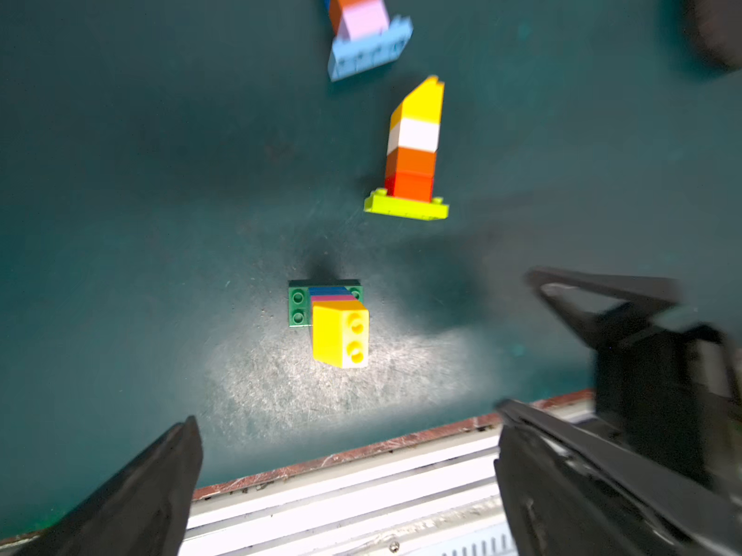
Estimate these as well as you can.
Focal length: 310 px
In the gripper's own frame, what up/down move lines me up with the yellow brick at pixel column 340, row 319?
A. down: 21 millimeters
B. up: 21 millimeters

A

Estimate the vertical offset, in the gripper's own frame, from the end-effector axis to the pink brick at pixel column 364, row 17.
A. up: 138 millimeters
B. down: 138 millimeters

A

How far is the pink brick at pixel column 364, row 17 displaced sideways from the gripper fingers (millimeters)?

right: 11 millimeters

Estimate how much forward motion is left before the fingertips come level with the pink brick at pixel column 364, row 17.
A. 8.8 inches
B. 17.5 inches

A

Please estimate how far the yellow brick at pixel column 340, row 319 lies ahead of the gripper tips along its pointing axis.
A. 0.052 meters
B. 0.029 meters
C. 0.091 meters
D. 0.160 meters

C

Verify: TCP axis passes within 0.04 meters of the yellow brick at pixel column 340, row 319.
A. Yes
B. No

A

